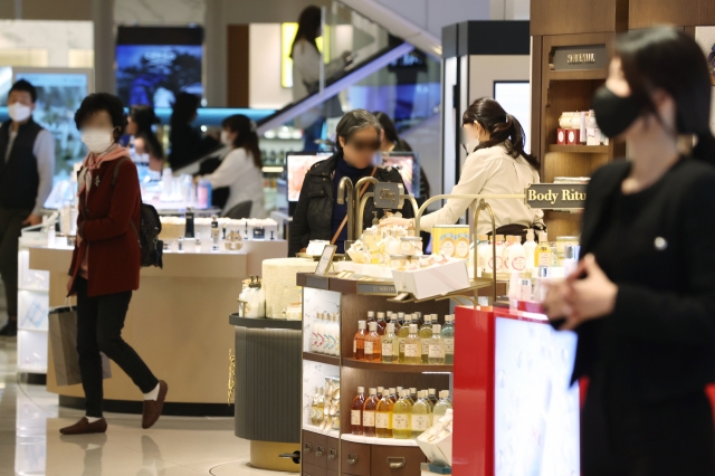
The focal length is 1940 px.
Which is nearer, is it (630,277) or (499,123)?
(630,277)

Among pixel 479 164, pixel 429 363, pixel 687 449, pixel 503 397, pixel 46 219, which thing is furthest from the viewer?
pixel 46 219

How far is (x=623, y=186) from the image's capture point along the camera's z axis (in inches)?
147

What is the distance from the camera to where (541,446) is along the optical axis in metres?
5.65

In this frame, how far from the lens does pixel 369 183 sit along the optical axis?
9.73m

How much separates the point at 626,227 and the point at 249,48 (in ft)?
71.2

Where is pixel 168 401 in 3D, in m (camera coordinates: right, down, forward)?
(-1.15, 0.99, 11.74)

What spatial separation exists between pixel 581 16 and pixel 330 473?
14.8 ft

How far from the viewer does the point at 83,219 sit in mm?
10575

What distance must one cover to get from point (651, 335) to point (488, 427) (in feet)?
8.62

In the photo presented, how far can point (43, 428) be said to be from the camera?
11051 mm

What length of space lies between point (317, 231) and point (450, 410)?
2.73 metres

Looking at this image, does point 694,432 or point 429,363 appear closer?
point 694,432

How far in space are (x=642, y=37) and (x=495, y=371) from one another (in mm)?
2540

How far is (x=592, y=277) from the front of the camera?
357 centimetres

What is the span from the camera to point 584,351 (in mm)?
3804

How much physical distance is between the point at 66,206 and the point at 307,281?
508 centimetres

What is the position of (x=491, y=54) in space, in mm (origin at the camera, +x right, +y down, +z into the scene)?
(1052, -1448, 15282)

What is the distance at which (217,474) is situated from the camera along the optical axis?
9330mm

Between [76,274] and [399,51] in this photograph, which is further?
[399,51]

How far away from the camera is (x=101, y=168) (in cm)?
1050

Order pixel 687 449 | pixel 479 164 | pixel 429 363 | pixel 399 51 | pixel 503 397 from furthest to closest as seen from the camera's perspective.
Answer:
pixel 399 51 → pixel 479 164 → pixel 429 363 → pixel 503 397 → pixel 687 449

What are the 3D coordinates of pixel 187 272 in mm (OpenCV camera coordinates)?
(-1018, 204, 11592)
